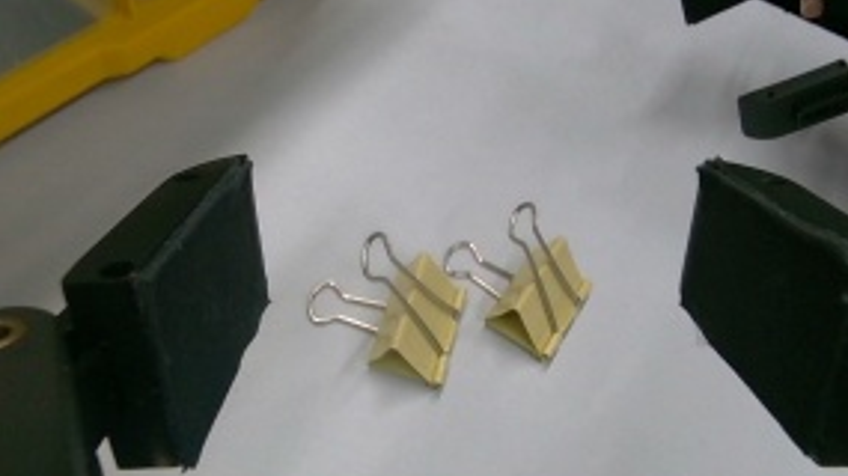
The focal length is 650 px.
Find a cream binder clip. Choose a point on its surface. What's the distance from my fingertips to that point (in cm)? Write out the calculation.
Where the fingertips would meet: at (465, 230), depth ≈ 10.8 cm
Cream binder clip: at (418, 328), depth ≈ 22.5 cm
Forward = object depth - fingertip depth = 22.5 - 10.8 = 11.7 cm
Right of the fingertips ≈ -1.1 cm
Down from the fingertips ≈ 2.9 cm
Straight-line distance = √(forward² + right² + down²) = √(11.7² + (-1.1)² + 2.9²) = 12.1 cm
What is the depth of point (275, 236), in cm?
25.2
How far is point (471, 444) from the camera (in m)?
0.221
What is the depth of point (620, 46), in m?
0.371
